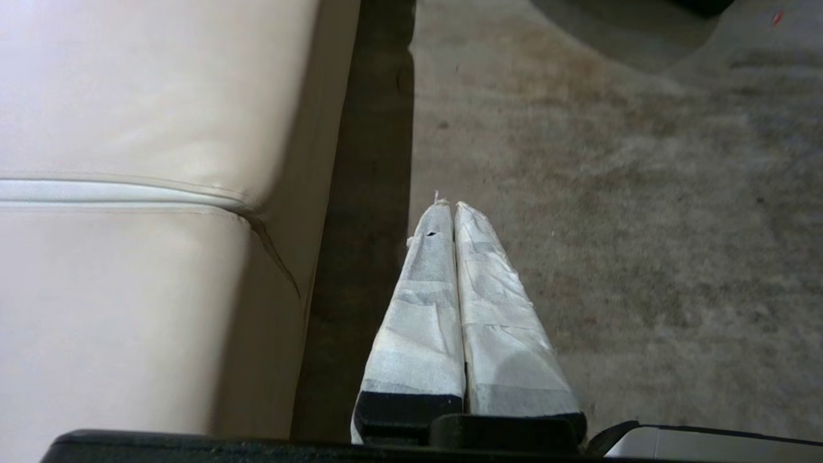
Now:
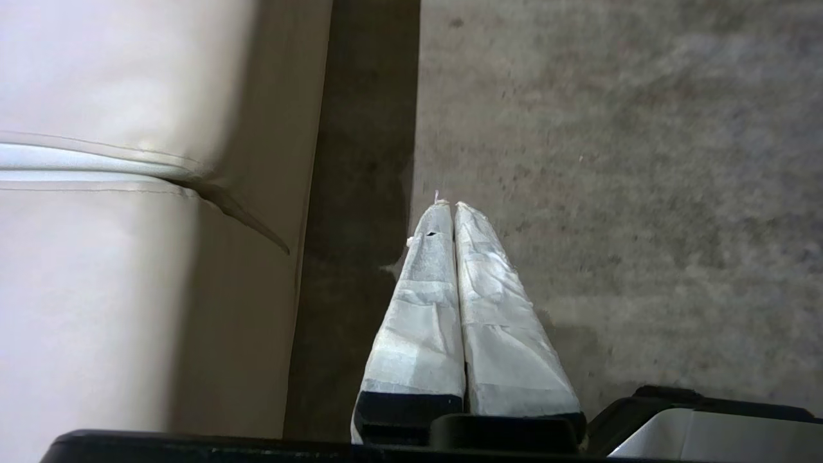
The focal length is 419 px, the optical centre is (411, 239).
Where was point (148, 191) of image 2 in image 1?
[216, 215]
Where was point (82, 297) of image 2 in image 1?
[161, 287]
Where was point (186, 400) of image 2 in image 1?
[228, 377]
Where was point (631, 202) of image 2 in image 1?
[599, 270]
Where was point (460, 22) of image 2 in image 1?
[446, 125]
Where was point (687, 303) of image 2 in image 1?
[659, 360]
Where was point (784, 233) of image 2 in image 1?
[736, 296]
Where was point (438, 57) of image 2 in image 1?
[428, 151]
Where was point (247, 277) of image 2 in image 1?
[272, 302]
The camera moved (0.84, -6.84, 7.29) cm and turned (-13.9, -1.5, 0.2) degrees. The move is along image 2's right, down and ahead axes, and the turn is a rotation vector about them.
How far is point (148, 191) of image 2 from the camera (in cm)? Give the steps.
Match in image 1: (216, 215)
Lens distortion: small
Without the rotation = (216, 215) rotated by (13.9, 1.5, -0.2) degrees = (221, 111)
Parallax in y = 111 − 191 = -80 px
Pixels from centre = 111 − 239 = -128 px
Depth = (focal length × move down − pixels from centre × move ahead) / parallax = (419 × (-6.84) − (-128) × 7.29) / (-80) = (-2865.96 − (-933.12)) / (-80) = -1932.84 / (-80) = 24.2 cm
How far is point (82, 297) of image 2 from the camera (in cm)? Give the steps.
Match in image 1: (161, 287)
Lens distortion: small
Without the rotation = (161, 287) rotated by (13.9, 1.5, -0.2) degrees = (175, 186)
Parallax in y = 186 − 297 = -111 px
Pixels from centre = 186 − 239 = -53 px
Depth = (focal length × move down − pixels from centre × move ahead) / parallax = (419 × (-6.84) − (-53) × 7.29) / (-111) = (-2865.96 − (-386.37)) / (-111) = -2479.59 / (-111) = 22.3 cm
